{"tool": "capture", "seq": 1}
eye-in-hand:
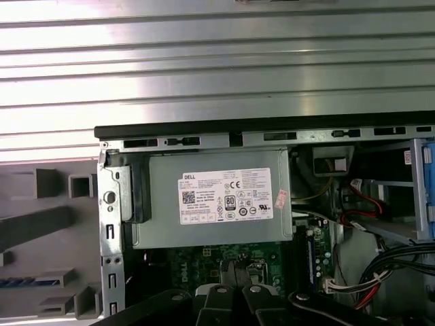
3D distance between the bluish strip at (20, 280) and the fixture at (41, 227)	10.9cm.
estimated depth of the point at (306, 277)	35.0cm.
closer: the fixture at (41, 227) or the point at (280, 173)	The point at (280, 173).
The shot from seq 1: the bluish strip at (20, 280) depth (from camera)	35.7cm.
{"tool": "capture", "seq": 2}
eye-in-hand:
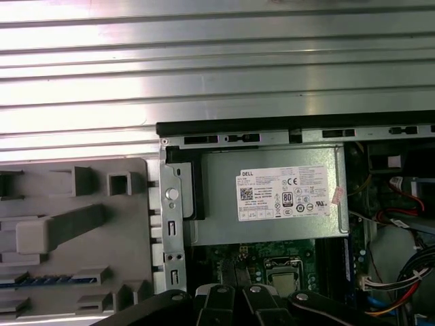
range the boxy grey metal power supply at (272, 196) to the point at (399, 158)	11.6cm.
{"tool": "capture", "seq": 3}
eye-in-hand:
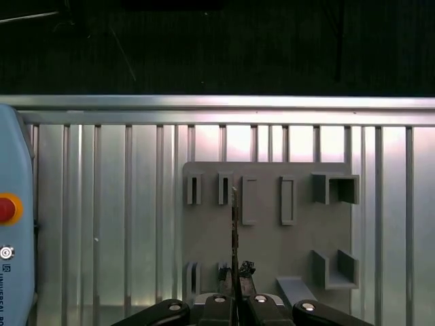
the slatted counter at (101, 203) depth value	33.8cm.
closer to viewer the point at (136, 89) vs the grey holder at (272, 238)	The grey holder at (272, 238).
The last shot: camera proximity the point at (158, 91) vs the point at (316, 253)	The point at (316, 253).
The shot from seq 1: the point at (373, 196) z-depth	31.0cm.
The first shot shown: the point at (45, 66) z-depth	38.3cm.
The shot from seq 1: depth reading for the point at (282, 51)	39.0cm.
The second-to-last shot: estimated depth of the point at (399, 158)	22.9cm.
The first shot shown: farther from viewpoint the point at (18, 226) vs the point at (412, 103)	The point at (412, 103).
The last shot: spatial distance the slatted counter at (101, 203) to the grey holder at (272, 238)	21.8cm.
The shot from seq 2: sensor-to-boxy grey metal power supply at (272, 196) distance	22.4cm.
